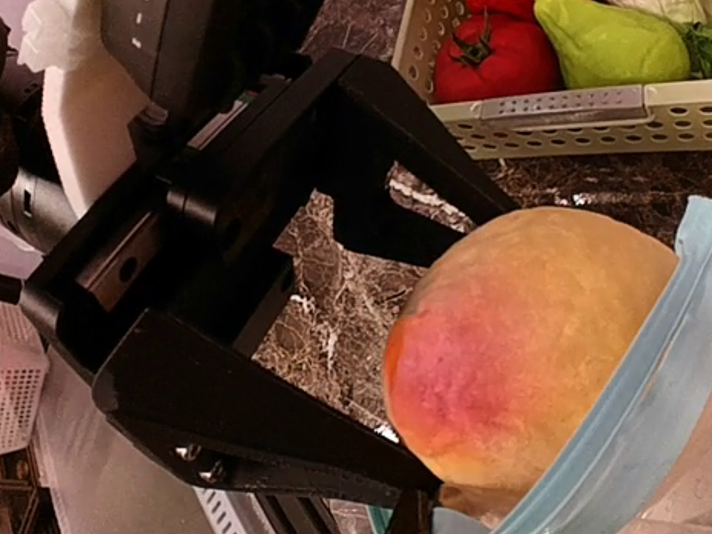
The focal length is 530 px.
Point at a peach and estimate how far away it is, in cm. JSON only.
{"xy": [516, 327], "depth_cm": 8.7}
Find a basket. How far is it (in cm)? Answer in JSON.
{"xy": [2, 361], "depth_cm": 58.8}
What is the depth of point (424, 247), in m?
0.166
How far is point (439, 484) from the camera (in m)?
0.093
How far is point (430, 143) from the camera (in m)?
0.134
